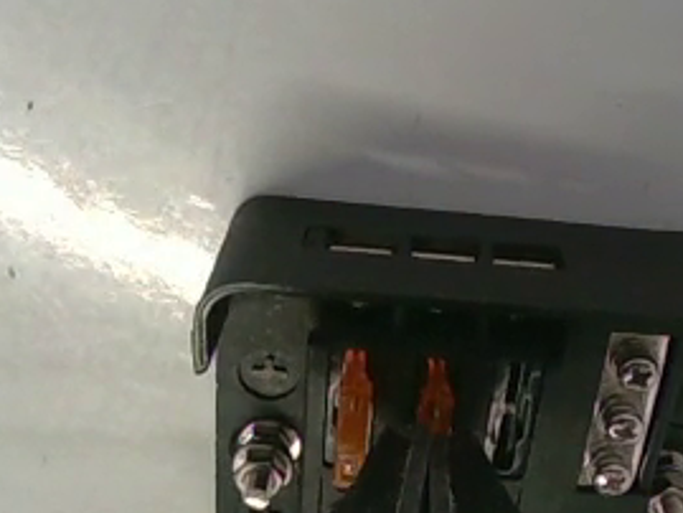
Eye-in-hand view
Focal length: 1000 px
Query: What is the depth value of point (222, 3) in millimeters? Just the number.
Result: 151
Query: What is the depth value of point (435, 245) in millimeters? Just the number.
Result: 153
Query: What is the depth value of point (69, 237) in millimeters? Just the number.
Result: 169
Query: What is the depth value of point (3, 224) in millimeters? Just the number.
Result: 169
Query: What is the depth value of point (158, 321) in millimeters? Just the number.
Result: 175
